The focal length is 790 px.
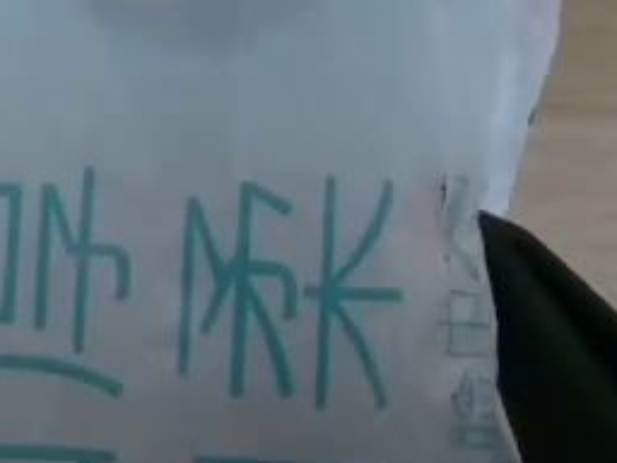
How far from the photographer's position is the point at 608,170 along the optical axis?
18.0cm

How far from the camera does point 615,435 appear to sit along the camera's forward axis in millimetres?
93

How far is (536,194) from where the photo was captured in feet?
0.58

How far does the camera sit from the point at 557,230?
0.18 metres
